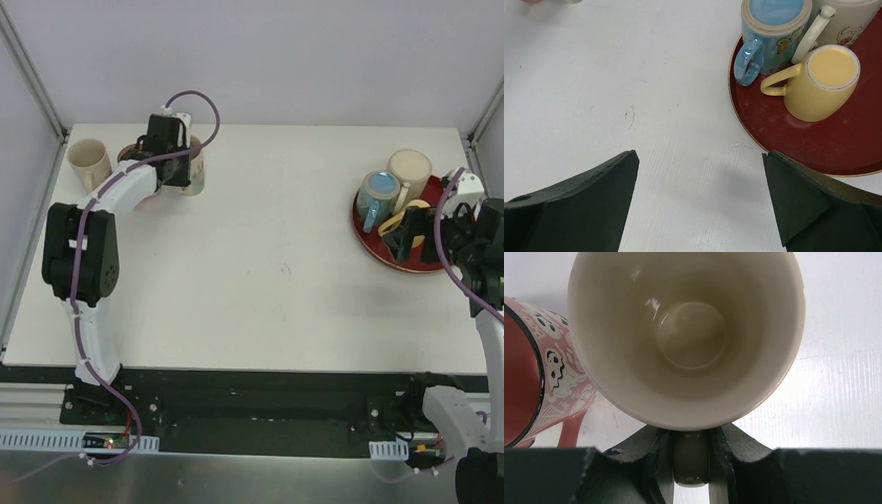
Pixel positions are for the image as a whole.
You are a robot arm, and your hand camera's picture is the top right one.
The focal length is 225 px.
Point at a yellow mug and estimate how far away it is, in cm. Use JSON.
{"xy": [823, 82], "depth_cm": 24.9}
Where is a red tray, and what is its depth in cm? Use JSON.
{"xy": [879, 141], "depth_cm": 31.5}
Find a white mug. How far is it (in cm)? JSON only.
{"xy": [846, 18], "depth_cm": 27.2}
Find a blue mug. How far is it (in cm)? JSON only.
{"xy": [773, 31], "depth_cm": 26.6}
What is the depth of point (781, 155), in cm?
12.5
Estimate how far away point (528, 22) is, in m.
0.535
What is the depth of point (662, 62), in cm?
42.7
